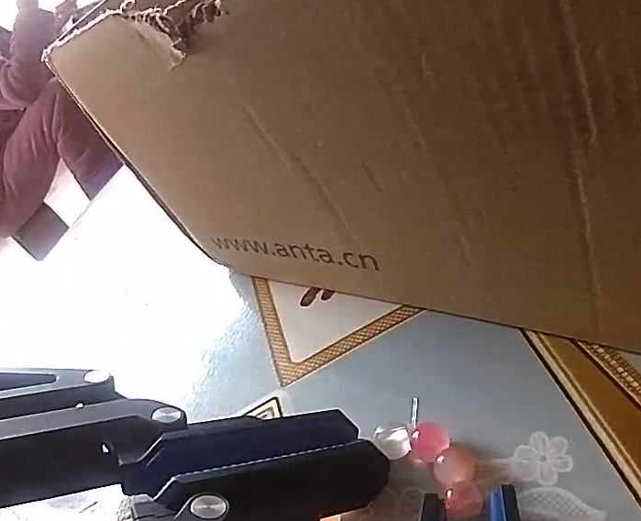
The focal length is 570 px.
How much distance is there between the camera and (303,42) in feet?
0.339

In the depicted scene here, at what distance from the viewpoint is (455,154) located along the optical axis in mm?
107

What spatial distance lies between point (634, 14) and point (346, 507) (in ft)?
0.364

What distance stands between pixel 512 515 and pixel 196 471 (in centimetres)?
6.8

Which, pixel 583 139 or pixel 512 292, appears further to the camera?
pixel 512 292

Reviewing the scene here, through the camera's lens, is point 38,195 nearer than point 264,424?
No

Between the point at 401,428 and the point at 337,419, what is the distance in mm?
18

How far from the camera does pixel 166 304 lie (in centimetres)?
23.9

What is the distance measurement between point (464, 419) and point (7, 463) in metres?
0.115

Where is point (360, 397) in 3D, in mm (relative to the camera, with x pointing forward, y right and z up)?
(158, 11, -39)

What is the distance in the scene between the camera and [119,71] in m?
0.145

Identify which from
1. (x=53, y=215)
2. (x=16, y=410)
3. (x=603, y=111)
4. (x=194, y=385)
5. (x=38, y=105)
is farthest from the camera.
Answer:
(x=53, y=215)

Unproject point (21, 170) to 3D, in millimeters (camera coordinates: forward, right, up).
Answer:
(1293, -773, 260)

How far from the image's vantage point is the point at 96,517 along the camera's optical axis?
179 millimetres

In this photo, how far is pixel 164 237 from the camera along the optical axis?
0.278 m

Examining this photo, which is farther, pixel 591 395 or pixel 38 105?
pixel 38 105

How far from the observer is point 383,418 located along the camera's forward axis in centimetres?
15.0

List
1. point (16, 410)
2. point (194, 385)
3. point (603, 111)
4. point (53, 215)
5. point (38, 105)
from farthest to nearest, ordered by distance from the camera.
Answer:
point (53, 215) → point (38, 105) → point (194, 385) → point (16, 410) → point (603, 111)

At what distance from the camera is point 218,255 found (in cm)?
21.9

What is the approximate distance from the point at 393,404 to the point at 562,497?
0.055 m

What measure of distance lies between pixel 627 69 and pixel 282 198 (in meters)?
0.103

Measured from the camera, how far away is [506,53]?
82 mm

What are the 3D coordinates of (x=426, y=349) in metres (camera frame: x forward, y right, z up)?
(0.159, 0.030, -0.025)
